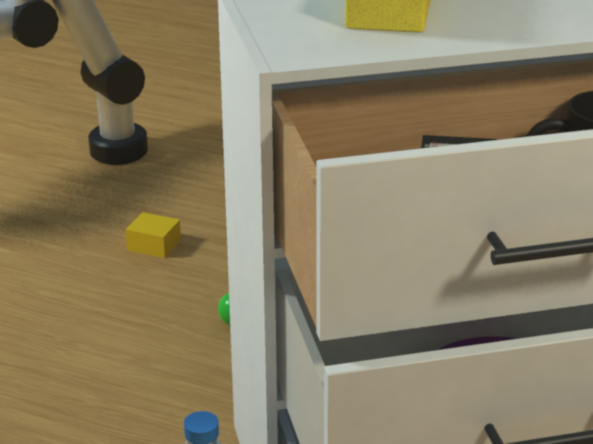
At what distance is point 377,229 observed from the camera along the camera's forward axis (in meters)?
0.962

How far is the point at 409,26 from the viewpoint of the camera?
3.637ft

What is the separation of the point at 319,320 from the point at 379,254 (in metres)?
0.068

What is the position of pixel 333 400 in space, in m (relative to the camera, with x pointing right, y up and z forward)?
(0.028, -0.135, 0.999)

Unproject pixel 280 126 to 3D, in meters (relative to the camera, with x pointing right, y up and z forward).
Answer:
(-0.013, 0.077, 1.066)

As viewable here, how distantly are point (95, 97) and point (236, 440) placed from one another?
3.060ft

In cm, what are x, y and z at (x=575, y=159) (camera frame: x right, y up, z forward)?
(20.5, 4.6, 97.1)

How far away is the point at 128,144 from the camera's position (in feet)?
6.465

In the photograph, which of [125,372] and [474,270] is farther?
[125,372]

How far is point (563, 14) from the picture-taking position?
45.14 inches

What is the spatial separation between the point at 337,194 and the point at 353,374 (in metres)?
0.144

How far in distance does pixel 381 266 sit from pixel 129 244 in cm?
83.4

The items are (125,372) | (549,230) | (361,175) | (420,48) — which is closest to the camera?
(361,175)

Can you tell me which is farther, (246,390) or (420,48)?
(246,390)

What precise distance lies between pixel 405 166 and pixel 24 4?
1.016 meters

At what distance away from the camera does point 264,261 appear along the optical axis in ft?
3.691

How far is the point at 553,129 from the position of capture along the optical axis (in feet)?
3.881

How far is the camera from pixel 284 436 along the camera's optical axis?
4.027 feet

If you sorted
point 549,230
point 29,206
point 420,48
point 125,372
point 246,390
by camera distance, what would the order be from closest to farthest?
point 549,230, point 420,48, point 246,390, point 125,372, point 29,206

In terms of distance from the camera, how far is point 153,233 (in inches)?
68.61

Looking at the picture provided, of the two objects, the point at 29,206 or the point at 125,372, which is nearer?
the point at 125,372

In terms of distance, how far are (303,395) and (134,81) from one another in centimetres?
93.6

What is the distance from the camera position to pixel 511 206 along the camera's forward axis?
0.979 m
